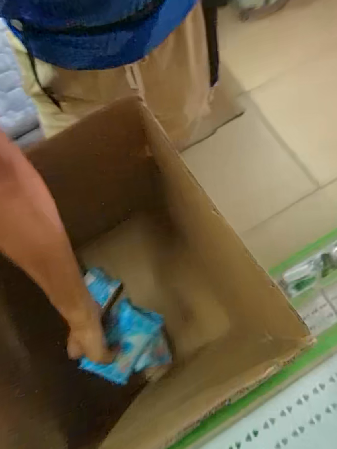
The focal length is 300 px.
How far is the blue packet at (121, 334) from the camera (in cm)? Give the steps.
Endpoints: (146, 310), (104, 379)
Real size ≈ 14.5 cm
Size in pixels = √((146 - 104)² + (379 - 310)²) = 81 px
Distance from the camera = focal length · real size / size in pixels = 300 · 14.5 / 81 = 53.7 cm
